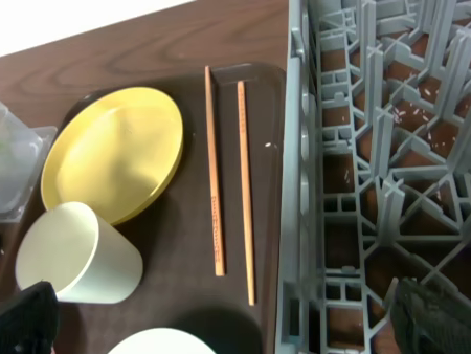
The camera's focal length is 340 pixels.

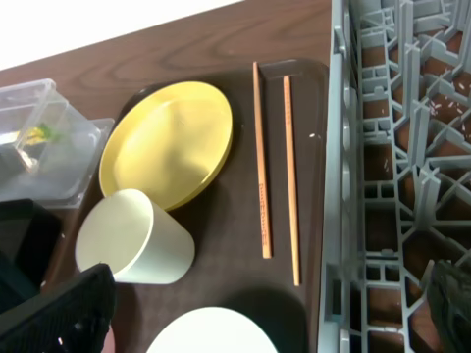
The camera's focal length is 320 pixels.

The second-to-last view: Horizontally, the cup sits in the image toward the left.
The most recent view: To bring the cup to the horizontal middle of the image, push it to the right.
